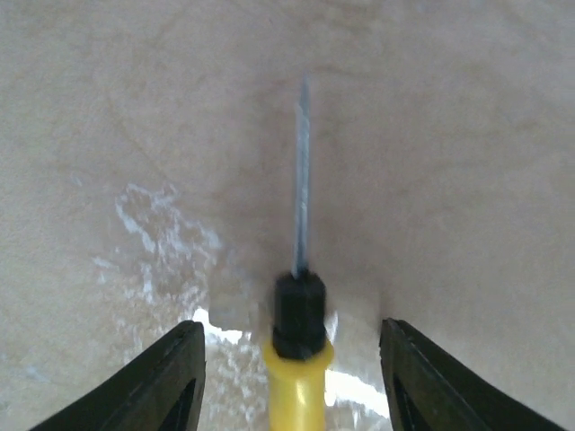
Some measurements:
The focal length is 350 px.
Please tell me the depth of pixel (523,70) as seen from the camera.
about 80 millimeters
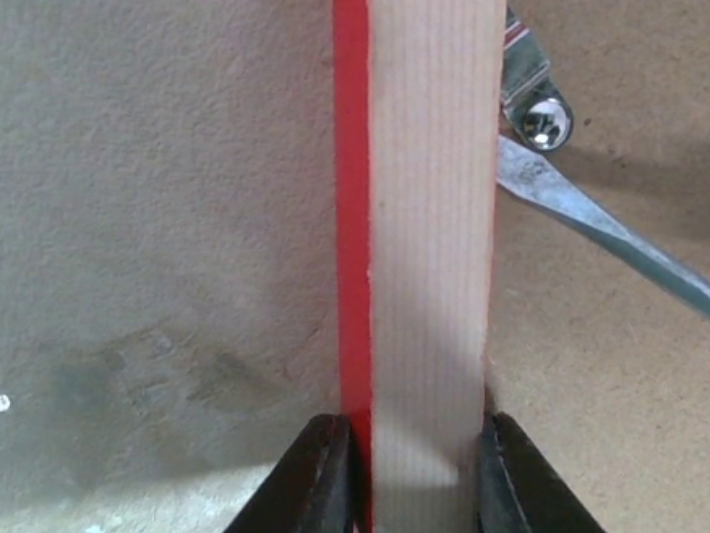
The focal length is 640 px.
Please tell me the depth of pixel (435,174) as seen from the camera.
about 69 millimeters
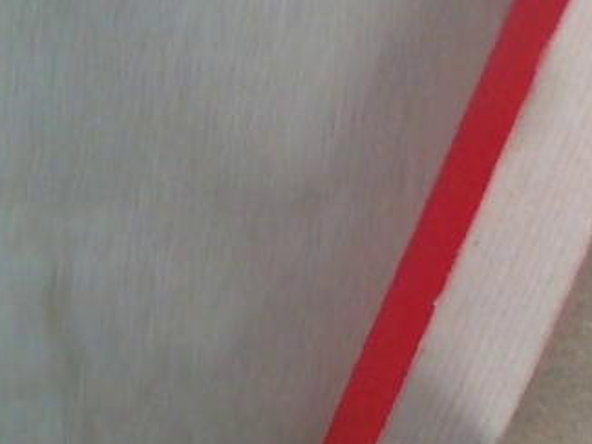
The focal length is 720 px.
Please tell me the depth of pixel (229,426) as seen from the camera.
about 101 millimeters
